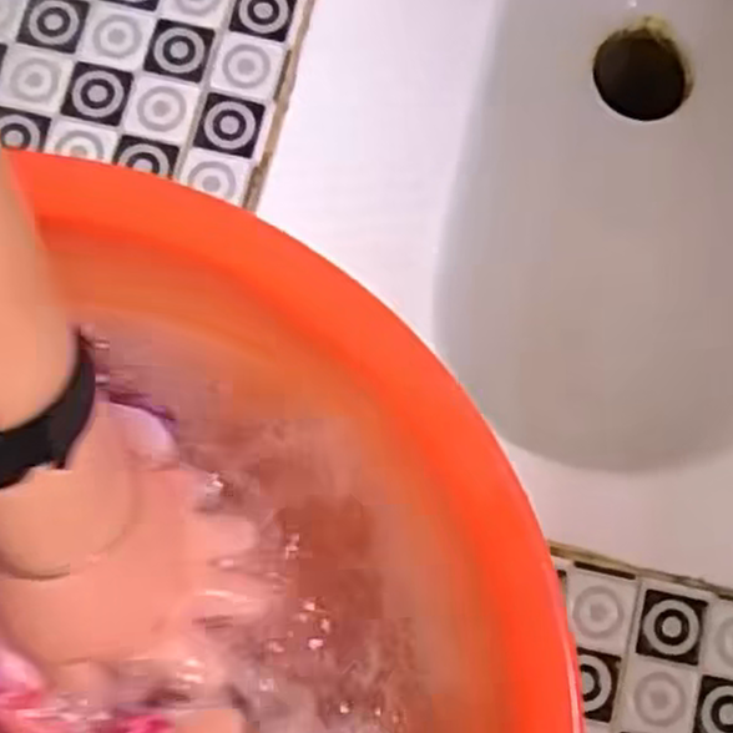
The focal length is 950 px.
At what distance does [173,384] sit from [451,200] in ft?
0.854

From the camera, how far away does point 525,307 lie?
0.664 meters

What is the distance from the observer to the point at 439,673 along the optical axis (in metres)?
0.408

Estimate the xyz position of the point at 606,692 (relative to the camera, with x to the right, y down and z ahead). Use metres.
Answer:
(0.122, 0.166, 0.461)

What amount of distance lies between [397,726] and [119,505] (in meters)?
0.153

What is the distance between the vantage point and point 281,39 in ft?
1.850

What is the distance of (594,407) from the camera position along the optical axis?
2.141ft

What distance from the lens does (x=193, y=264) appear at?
0.405 meters

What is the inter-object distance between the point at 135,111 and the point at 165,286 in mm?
175

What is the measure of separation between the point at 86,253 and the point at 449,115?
0.294 m

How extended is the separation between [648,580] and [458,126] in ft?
1.059

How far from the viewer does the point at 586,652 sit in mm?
465

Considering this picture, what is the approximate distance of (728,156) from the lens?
63.6cm

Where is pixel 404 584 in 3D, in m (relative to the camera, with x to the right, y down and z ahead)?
(0.018, 0.096, 0.415)

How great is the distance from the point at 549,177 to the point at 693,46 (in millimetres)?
159

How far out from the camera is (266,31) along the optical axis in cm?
56.6

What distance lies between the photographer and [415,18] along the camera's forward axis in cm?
60.1

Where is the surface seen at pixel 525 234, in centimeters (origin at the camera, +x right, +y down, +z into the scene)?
(11.3, -9.2, 66.0)
